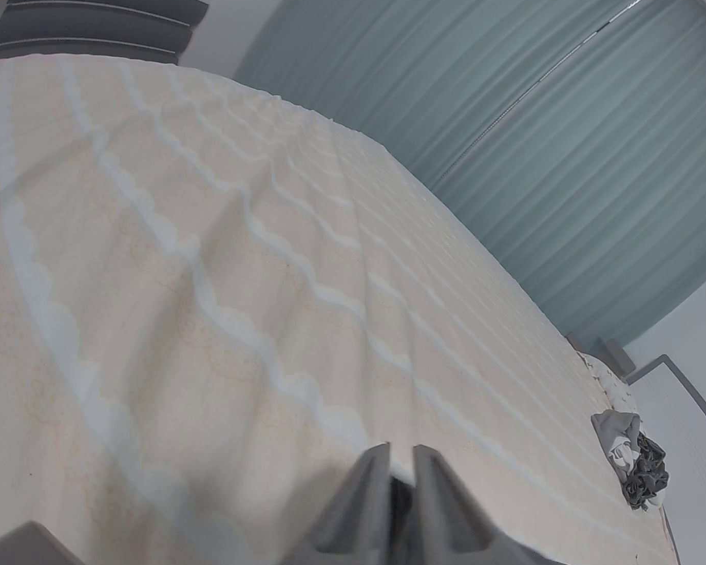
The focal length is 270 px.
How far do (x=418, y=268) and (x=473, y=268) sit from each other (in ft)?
1.016

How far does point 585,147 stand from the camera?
40.54 inches

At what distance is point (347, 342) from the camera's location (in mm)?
177

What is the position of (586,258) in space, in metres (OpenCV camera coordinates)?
(1.365, -0.186, 1.213)

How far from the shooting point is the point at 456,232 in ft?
2.574

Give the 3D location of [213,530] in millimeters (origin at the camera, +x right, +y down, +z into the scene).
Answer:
(-55, 85, 67)

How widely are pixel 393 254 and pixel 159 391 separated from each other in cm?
28.4

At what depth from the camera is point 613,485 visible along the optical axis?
0.943ft

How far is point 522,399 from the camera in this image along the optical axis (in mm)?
285

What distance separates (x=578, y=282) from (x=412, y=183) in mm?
1254

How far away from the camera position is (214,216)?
180mm

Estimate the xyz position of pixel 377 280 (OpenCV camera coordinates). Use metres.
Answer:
(0.023, -0.002, 0.262)

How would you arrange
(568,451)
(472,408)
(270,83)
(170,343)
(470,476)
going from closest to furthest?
(170,343) < (470,476) < (472,408) < (568,451) < (270,83)

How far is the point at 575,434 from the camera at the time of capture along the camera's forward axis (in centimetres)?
32.8

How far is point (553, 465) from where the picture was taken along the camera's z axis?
0.218m

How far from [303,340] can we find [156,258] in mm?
94

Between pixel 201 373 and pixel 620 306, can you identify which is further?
pixel 620 306

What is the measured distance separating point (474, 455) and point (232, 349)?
186mm

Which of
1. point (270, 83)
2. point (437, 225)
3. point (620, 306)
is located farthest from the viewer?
point (270, 83)

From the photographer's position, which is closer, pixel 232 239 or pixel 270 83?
pixel 232 239

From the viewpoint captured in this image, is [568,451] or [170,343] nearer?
[170,343]

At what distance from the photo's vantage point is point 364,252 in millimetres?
284

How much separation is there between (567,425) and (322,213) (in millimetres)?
519
